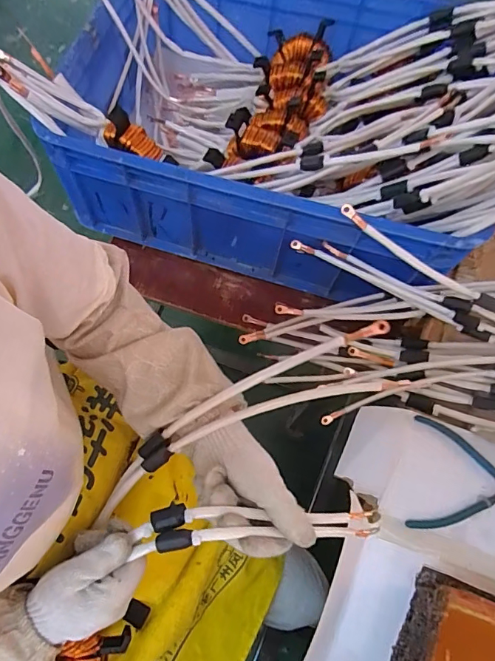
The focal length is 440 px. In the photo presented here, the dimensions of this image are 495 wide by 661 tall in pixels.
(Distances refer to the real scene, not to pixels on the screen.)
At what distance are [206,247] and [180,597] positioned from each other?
0.508 meters

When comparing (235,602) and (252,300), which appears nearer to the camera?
(235,602)

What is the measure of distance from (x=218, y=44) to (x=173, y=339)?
672 millimetres

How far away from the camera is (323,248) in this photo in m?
0.624

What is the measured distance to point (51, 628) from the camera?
323 mm

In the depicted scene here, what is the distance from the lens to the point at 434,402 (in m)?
0.568

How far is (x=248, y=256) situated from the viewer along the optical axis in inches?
28.72

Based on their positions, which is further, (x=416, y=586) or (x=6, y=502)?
(x=416, y=586)

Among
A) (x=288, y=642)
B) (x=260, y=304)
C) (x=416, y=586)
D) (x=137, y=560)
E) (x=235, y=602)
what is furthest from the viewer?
(x=288, y=642)

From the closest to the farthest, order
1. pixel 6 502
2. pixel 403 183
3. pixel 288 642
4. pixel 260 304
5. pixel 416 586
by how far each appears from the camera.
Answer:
1. pixel 6 502
2. pixel 416 586
3. pixel 403 183
4. pixel 260 304
5. pixel 288 642

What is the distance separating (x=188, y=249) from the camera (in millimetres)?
742

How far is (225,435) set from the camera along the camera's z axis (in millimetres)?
390

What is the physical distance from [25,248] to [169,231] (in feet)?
1.552

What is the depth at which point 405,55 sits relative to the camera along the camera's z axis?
732 millimetres

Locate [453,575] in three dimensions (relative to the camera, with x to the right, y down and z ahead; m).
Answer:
(0.216, 0.263, 0.475)

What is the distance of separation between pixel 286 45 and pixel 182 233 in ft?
1.187

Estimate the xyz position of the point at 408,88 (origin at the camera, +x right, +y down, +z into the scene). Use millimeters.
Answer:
(221, -339, 699)

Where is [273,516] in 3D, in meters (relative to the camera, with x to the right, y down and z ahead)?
(0.021, 0.159, 0.364)

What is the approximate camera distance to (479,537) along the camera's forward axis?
494 mm

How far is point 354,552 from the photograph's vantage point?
478mm

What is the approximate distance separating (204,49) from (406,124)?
15.92 inches

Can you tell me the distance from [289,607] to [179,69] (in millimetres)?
906

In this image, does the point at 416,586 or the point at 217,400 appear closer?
the point at 217,400
